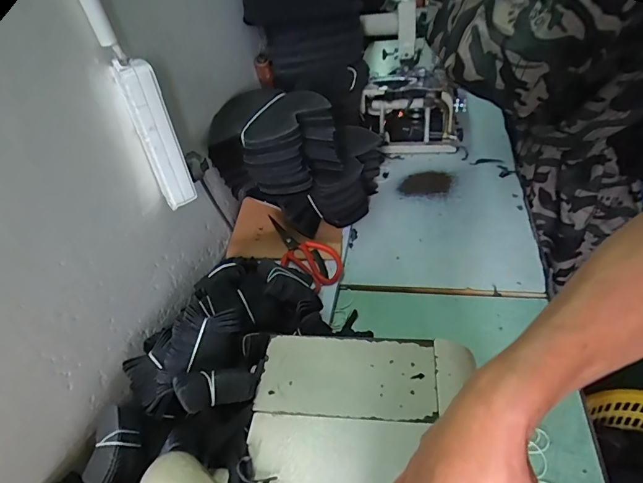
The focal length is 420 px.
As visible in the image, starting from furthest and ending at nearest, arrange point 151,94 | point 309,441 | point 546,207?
point 546,207, point 151,94, point 309,441

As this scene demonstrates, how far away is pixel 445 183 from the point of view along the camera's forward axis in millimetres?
855

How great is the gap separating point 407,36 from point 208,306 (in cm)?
68.0

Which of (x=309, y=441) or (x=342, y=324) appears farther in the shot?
(x=342, y=324)

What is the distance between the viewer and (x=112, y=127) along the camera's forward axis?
0.475 metres

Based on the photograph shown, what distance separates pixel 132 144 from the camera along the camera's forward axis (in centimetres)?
50.6

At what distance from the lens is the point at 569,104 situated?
26.85 inches

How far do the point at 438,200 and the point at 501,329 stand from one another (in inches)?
11.51

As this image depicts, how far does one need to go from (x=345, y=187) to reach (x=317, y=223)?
93 millimetres

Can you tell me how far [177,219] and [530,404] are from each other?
50.9cm

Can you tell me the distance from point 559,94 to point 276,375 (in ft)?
1.875

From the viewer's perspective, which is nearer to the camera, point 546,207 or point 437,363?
point 437,363

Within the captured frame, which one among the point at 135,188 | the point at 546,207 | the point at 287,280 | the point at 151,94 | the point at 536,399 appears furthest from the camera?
the point at 546,207

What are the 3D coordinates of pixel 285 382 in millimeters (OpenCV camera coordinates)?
(-37, 144, 429)

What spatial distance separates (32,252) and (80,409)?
180 mm

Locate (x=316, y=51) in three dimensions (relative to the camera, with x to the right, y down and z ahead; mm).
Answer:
(-9, -360, 797)

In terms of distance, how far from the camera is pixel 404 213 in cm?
78.7

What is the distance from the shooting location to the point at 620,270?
23.8cm

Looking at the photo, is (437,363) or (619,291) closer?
(619,291)

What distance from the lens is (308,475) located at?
361mm

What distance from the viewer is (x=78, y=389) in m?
0.440

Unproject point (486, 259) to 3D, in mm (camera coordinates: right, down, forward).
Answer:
(275, 29, 697)

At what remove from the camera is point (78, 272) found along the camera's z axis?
0.432m
